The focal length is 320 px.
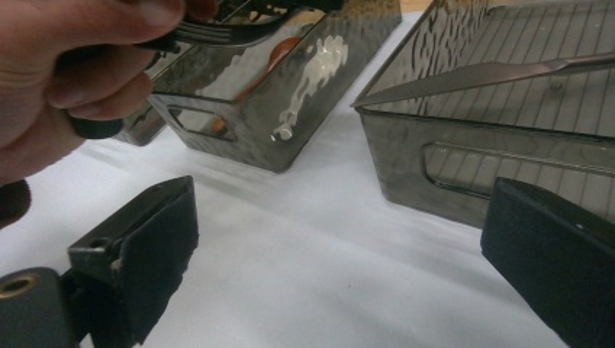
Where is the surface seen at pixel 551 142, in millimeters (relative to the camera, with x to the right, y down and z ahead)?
(88, -11, 112)

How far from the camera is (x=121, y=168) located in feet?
1.215

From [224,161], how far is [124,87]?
0.520 ft

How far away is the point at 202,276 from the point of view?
22.3 cm

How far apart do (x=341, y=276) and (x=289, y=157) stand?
0.113 metres

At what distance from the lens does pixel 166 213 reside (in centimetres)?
7.3

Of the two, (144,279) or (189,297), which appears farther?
(189,297)

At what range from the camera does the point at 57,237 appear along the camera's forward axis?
0.321 m

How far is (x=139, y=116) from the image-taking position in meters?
0.376

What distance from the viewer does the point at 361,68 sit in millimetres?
321

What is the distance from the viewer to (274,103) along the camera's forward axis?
0.771 feet

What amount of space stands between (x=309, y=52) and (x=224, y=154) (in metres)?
0.122

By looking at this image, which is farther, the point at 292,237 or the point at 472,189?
the point at 292,237

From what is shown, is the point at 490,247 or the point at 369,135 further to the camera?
the point at 369,135

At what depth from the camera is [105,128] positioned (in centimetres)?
16.2

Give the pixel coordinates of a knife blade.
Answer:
[493, 73]

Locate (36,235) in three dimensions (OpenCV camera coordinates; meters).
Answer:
(-0.291, 0.067, 0.337)

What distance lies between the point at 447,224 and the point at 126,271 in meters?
0.172
